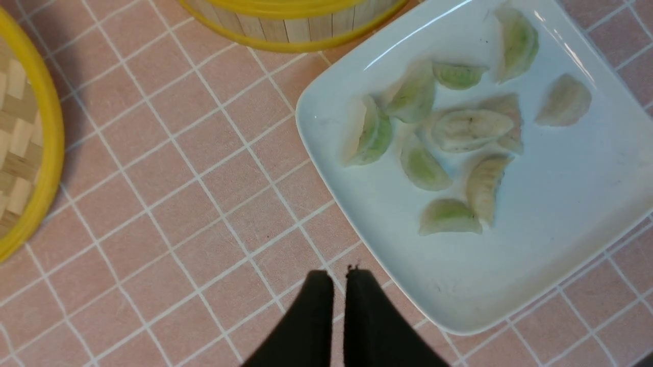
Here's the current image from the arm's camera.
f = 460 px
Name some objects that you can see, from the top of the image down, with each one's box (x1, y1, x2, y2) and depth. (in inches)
1. white square plate: [296, 0, 653, 334]; 14.4 in
2. yellow bamboo steamer basket: [179, 0, 408, 53]; 13.4 in
3. green dumpling: [494, 4, 539, 83]; 14.3 in
4. yellow bamboo steamer basket: [0, 8, 64, 261]; 14.1 in
5. green dumpling: [385, 62, 436, 124]; 14.1 in
6. green dumpling: [433, 63, 488, 90]; 14.6 in
7. green dumpling: [348, 96, 393, 165]; 14.0 in
8. green dumpling: [400, 134, 452, 191]; 14.1 in
9. green dumpling: [419, 199, 483, 236]; 14.0 in

